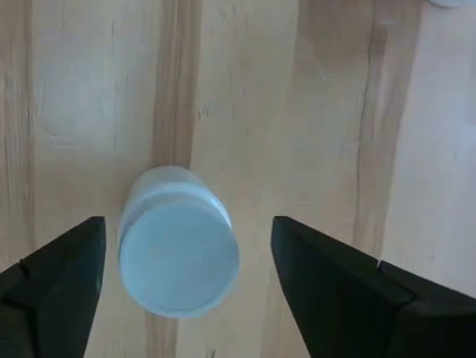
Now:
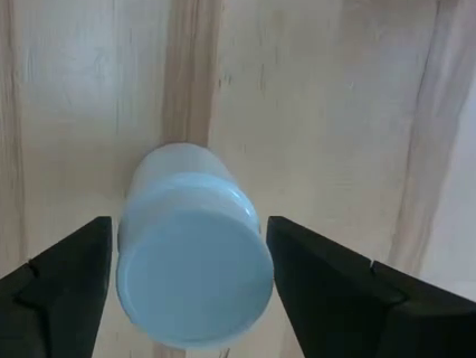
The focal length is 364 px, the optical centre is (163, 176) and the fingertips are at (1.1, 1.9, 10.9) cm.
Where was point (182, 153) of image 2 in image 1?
[169, 172]
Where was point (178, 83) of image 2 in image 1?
[165, 116]
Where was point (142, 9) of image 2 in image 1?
[135, 58]
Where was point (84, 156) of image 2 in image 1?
[87, 176]
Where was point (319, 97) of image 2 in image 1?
[279, 128]
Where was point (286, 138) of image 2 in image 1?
[254, 160]
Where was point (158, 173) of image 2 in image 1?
[149, 185]
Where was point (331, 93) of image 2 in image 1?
[288, 124]
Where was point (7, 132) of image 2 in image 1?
[21, 156]
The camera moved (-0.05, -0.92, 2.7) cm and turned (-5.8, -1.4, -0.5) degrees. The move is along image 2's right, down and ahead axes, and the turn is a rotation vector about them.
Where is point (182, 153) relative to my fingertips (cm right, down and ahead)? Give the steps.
Same point in image 1: (169, 172)
Lens distortion: small
With the camera's turn undone = (169, 172) rotated by (5.8, 1.4, 0.5) degrees = (178, 135)
Parallax in y = 135 - 153 = -18 px
Pixels from centre = 135 - 176 = -41 px
Depth = (focal length * move down - pixels from centre * move ahead) / parallax = (364 * (-0.92) - (-41) * 2.7) / (-18) = (-334.88 - (-110.7)) / (-18) = -224.18 / (-18) = 12.5 cm
Right of the camera = (x - centre x) * depth / focal length = (182 - 163) * 12.5 / 364 = 0.7 cm
Down from the camera = (y - centre y) * depth / focal length = (153 - 176) * 12.5 / 364 = -0.8 cm
From the fingertips = (right, down, depth) - fingertips = (0.7, -0.8, 12.5) - (1.1, 1.9, 10.9) = (-0.4, -2.7, 1.6) cm
Between the fingers? no
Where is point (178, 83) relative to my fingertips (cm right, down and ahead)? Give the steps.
Same point in image 1: (165, 116)
Lens distortion: small
With the camera's turn undone = (165, 116) rotated by (5.8, 1.4, 0.5) degrees = (175, 77)
Parallax in y = 77 - 83 = -6 px, too small to triangulate
Depth by eye ≈ 13.8 cm
Right of the camera = (x - centre x) * depth / focal length = (178 - 163) * 13.8 / 364 = 0.6 cm
Down from the camera = (y - centre y) * depth / focal length = (83 - 176) * 13.8 / 364 = -3.5 cm
From the fingertips = (right, down, depth) - fingertips = (0.6, -3.5, 13.8) - (1.1, 1.9, 10.9) = (-0.5, -5.4, 2.9) cm
Between the fingers? no
